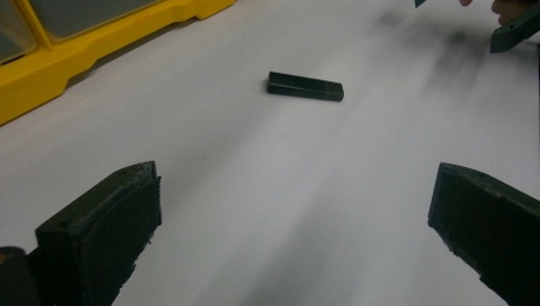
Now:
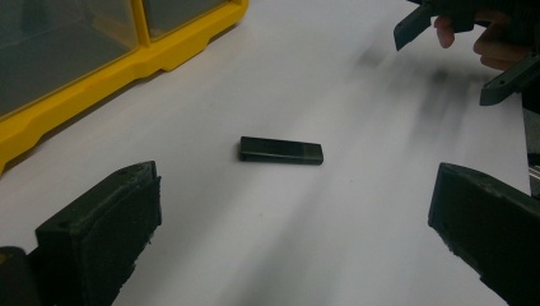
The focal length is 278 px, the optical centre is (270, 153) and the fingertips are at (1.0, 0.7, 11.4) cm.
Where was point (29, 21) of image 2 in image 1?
out of view
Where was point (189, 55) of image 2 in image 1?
[220, 7]
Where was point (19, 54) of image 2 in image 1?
out of view
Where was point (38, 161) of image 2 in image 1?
[94, 81]
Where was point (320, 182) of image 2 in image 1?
[339, 118]
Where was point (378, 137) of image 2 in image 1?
[395, 83]
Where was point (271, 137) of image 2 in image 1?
[297, 74]
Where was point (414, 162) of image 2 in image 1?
[429, 109]
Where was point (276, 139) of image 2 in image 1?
[301, 76]
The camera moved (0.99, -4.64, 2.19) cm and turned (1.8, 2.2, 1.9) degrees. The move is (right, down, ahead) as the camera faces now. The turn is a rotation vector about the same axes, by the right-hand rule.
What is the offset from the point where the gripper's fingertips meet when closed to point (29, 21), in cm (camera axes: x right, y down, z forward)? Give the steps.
Same point in image 1: out of view, so can't triangulate
Depth ≈ 14.8 cm
Right of the camera = (x - centre x) × depth / focal length = (29 - 270) × 14.8 / 278 = -12.8 cm
Down from the camera = (y - centre y) × depth / focal length = (21 - 153) × 14.8 / 278 = -7.0 cm
Offset = (right, down, depth) - fingertips = (-12.8, -7.0, 14.8) - (1.0, 0.7, 11.4) = (-13.8, -7.7, 3.4) cm
If I closed now, would that point be between the fingertips? no
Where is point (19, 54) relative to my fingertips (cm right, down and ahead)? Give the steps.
Same point in image 1: out of view, so can't triangulate
Depth ≈ 15.1 cm
Right of the camera ≈ -13.8 cm
Down from the camera ≈ -5.4 cm
Offset = (right, down, depth) - fingertips = (-13.8, -5.4, 15.1) - (1.0, 0.7, 11.4) = (-14.8, -6.1, 3.7) cm
If I closed now, would that point be between the fingertips? no
